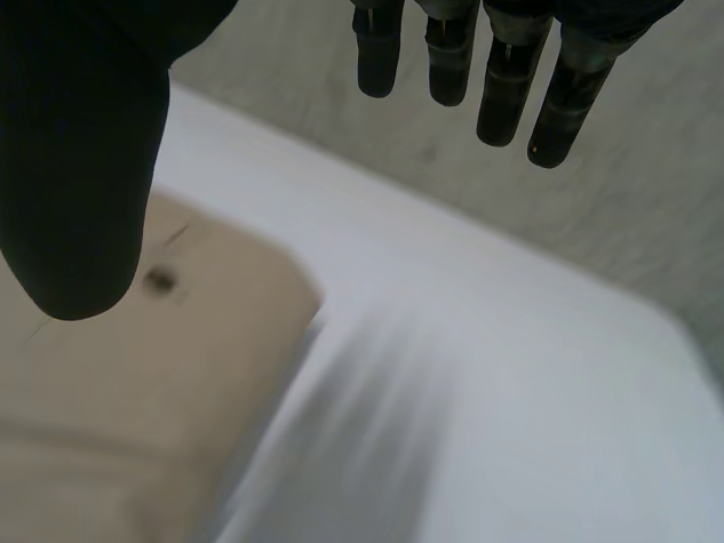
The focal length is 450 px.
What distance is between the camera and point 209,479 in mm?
262

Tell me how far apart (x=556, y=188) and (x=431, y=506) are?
20.35 inches

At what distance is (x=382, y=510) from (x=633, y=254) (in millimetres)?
566

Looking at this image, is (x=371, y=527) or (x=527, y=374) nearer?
(x=371, y=527)

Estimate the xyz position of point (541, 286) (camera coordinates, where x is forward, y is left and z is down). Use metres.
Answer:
(0.644, -0.256, 0.021)

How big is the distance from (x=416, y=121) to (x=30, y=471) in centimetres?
62.2

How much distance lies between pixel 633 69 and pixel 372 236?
39.7cm

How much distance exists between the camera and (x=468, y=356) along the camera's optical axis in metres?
0.433

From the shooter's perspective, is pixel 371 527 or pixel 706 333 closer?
pixel 371 527

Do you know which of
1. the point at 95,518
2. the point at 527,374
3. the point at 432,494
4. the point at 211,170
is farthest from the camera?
the point at 211,170

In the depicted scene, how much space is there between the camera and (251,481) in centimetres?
26.9

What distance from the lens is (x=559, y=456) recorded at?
36.5 cm

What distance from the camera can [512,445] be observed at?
35.6 centimetres

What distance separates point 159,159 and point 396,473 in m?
0.477

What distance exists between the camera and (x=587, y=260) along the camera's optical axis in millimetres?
684

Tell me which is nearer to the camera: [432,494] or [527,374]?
[432,494]

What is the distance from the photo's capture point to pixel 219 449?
10.85 inches

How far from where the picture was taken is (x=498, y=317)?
515mm

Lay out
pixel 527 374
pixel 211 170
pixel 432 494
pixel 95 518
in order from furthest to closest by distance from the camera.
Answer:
pixel 211 170 → pixel 527 374 → pixel 432 494 → pixel 95 518

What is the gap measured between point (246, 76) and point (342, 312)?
52.3cm

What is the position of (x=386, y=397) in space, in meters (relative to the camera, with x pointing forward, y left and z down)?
(0.356, -0.019, 0.099)

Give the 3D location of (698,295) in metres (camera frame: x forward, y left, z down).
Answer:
(0.650, -0.487, 0.035)

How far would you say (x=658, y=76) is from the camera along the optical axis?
0.566 metres
